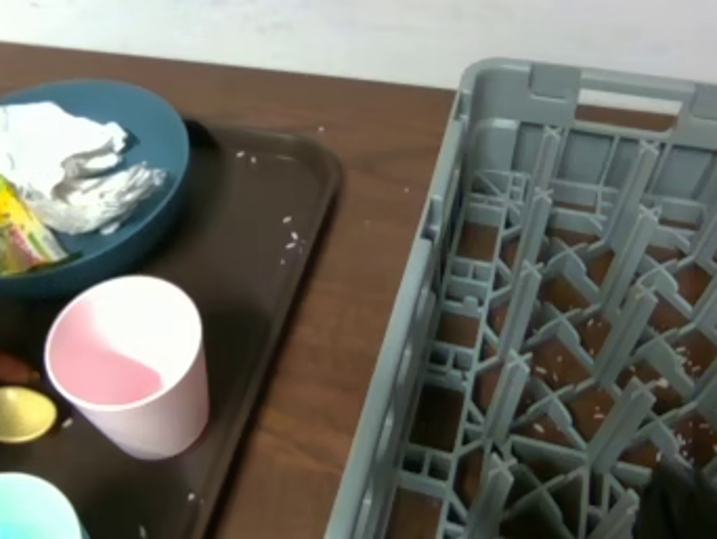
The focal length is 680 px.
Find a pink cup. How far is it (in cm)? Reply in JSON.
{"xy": [124, 338], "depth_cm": 36.7}
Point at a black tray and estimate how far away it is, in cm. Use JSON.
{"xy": [231, 256], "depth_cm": 46.9}
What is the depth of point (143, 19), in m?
0.602
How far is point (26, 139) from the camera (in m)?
0.517
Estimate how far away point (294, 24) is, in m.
0.562
